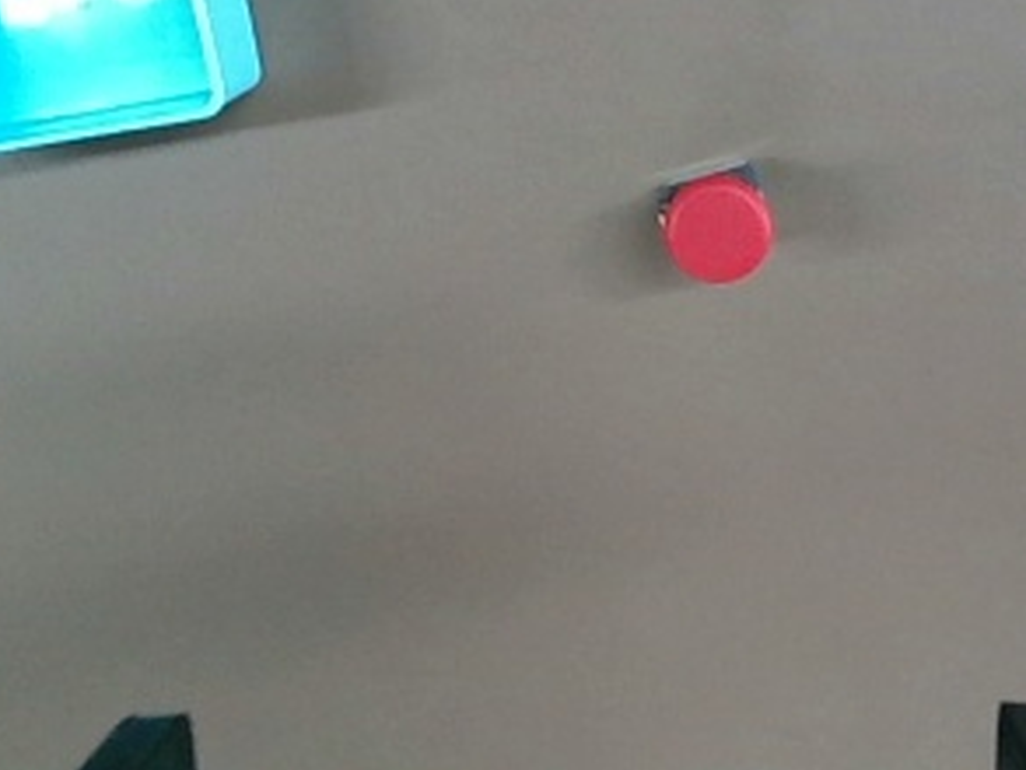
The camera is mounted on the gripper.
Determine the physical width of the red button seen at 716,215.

about 1.5 inches

